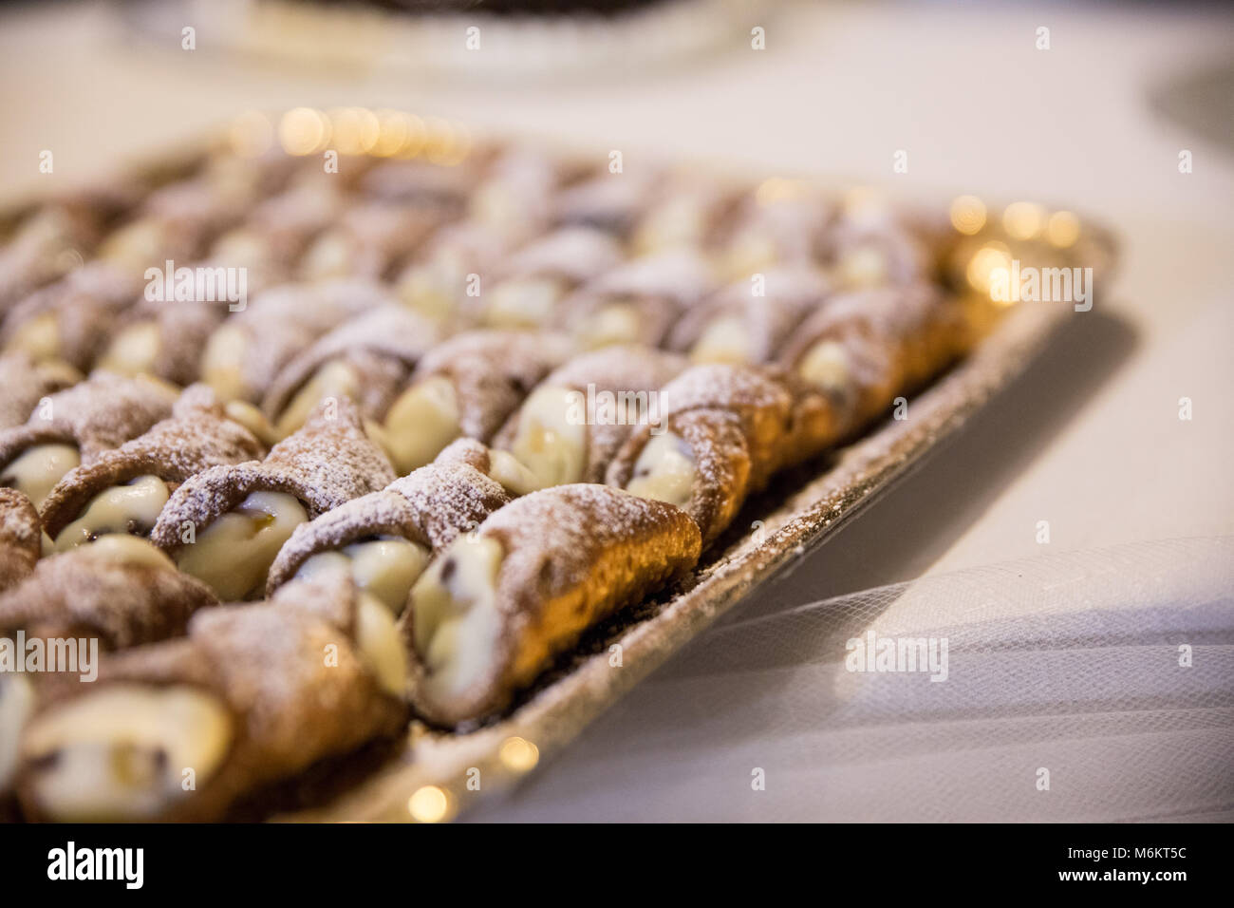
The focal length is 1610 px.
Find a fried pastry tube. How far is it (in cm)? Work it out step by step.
Pixel: (216, 711)
Endpoints: (16, 785), (398, 637)
Apparent span = √((398 − 16)² + (785 − 637)²) = 410 px
True span ≈ 6.9 cm
Distance = focal length × true span / apparent span = 1610 × 6.9 / 410 = 27.1 cm
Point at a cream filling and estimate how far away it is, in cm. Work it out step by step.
Pixel: (124, 750)
Endpoints: (31, 775), (229, 723)
Apparent span = √((229 − 31)² + (775 − 723)²) = 205 px
True span ≈ 3.4 cm
Distance = focal length × true span / apparent span = 1610 × 3.4 / 205 = 26.7 cm
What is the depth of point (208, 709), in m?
0.27
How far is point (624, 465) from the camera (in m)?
0.36
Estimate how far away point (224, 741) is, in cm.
27.2
